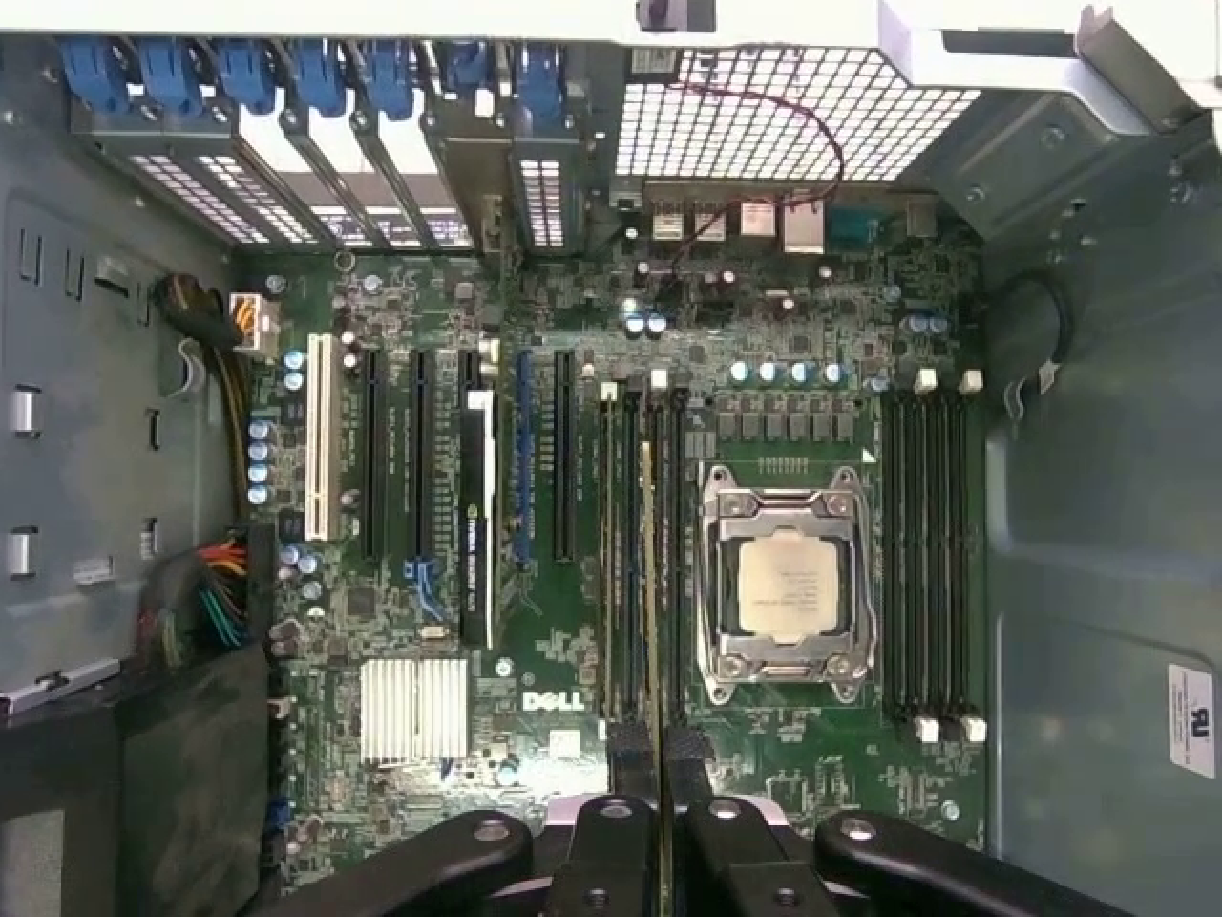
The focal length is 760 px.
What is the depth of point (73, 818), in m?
0.20
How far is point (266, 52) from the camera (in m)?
0.20
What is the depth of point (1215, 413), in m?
0.21
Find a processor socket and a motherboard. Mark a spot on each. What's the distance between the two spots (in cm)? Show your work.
Processor socket: pixel (783, 577), depth ≈ 32.4 cm
Motherboard: pixel (579, 497), depth ≈ 32.8 cm
Gap across the image ≈ 9.4 cm
Depth gap = 32.8 - 32.4 = 0.4 cm
Straight-line distance = √(gap across the image² + depth gap²) = √(9.4² + 0.4²) = 9.4 cm
